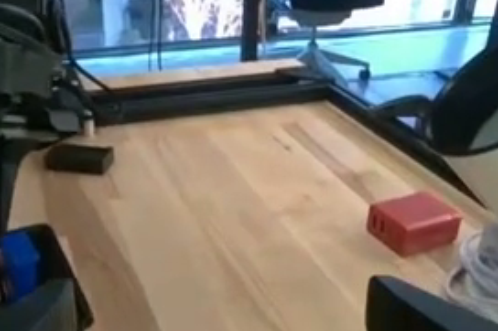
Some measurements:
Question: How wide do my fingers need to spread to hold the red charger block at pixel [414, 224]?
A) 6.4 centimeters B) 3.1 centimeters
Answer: A) 6.4 centimeters

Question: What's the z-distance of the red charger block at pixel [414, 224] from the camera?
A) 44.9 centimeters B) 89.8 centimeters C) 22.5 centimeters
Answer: A) 44.9 centimeters

